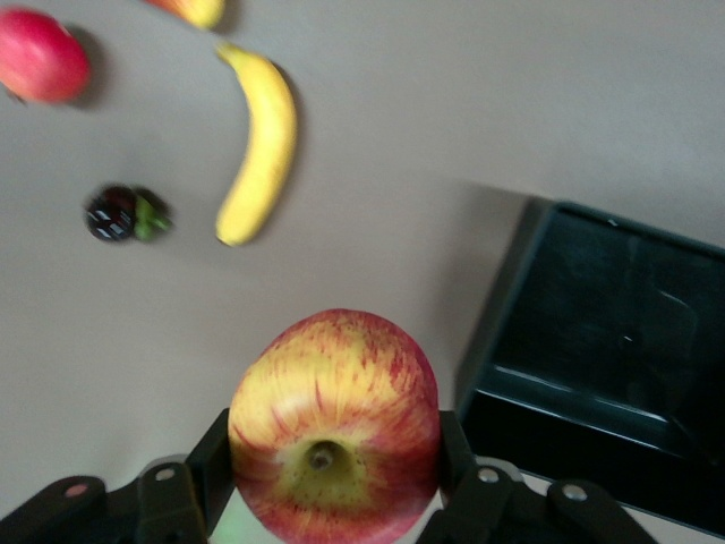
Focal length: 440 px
[INFO] farthest of the spot at [572, 290] and the spot at [557, 494]: the spot at [572, 290]
[INFO] the spot at [705, 167] depth value: 0.392m
[INFO] camera range to the banana at [261, 142]: 0.403m
[INFO] measured depth of the spot at [355, 416]: 0.123m
